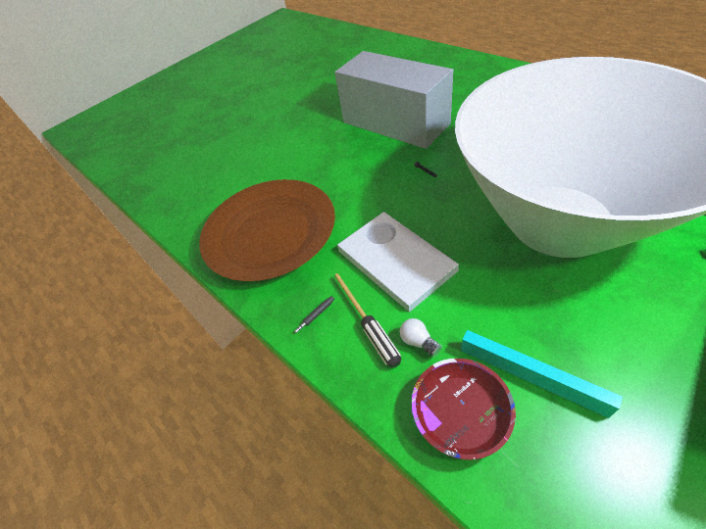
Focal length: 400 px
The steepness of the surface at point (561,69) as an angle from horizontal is 69°.
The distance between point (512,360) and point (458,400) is 57 millimetres.
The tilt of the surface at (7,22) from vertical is 0°.
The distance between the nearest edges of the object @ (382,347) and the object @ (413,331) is 10 millimetres.
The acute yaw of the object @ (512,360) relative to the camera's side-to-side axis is 32°.
